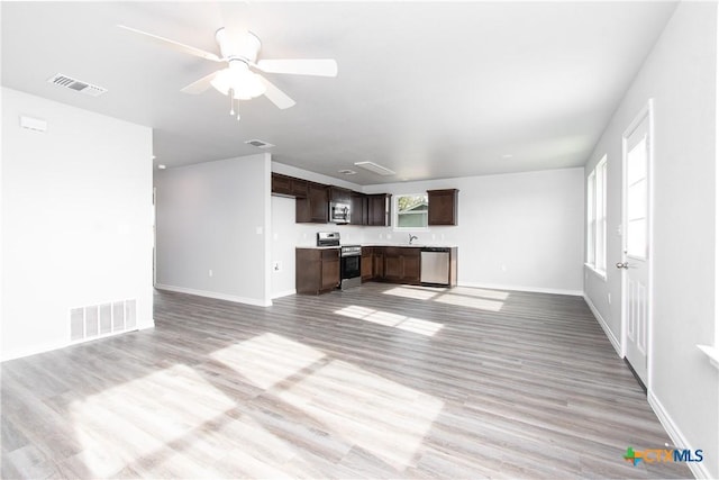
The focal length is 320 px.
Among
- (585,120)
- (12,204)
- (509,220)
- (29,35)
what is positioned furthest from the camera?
(509,220)

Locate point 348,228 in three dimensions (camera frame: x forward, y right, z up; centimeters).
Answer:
(830, -27, 29)

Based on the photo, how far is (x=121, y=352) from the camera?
129 inches

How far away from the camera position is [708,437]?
1523 millimetres

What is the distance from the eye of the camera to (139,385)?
257 cm

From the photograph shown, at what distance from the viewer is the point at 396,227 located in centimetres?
856

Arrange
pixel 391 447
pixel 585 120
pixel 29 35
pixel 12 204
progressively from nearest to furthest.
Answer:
pixel 391 447, pixel 29 35, pixel 12 204, pixel 585 120

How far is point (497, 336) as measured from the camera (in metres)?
3.82

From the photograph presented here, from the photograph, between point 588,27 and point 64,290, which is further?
point 64,290

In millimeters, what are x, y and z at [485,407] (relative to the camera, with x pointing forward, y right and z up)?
(2254, 879, -1165)

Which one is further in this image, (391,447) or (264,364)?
(264,364)

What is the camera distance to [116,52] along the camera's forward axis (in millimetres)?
2418

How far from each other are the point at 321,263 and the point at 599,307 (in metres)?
4.51

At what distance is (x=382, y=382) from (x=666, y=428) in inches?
71.2

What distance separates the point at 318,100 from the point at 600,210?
433 centimetres

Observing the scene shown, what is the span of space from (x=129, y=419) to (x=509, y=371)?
9.53 feet

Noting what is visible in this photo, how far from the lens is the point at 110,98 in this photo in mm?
3254

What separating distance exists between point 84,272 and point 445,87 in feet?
14.1

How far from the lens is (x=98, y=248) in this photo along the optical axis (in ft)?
12.3

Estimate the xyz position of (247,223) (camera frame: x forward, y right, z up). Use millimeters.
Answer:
(5621, -1940, 292)

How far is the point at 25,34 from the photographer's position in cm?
221

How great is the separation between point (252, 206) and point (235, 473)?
176 inches

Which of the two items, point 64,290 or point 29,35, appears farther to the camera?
point 64,290
